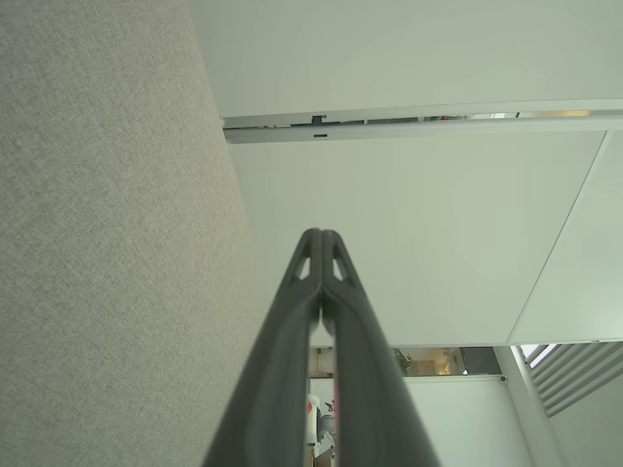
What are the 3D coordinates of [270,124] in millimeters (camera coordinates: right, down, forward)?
(-104, -284, 812)

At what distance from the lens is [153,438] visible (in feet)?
0.83

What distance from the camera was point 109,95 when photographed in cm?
19.5

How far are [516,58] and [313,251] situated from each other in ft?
2.69

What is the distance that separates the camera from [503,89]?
70.5 cm

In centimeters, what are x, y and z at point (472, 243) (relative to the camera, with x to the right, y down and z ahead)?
(48.6, 2.9, 95.0)

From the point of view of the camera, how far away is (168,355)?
10.63 inches

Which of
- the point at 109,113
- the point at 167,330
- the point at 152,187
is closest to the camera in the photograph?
the point at 109,113

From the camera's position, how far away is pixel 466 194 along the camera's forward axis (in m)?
0.86

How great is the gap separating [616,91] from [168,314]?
38.65 inches

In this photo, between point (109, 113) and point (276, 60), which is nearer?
point (109, 113)

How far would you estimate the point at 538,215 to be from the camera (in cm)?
86.6

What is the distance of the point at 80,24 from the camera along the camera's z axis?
0.17m

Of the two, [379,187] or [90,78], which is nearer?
[90,78]

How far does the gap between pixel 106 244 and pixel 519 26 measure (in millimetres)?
828

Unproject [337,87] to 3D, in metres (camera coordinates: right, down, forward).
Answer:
(0.063, -0.350, 0.741)

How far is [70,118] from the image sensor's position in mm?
167

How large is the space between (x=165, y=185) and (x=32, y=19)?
137mm

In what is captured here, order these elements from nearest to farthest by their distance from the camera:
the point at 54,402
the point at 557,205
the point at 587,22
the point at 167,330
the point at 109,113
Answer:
1. the point at 54,402
2. the point at 109,113
3. the point at 167,330
4. the point at 587,22
5. the point at 557,205

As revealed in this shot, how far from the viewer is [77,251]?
0.18 m

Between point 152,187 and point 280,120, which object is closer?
point 152,187

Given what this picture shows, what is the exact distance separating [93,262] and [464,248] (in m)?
0.98

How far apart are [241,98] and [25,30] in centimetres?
66.8
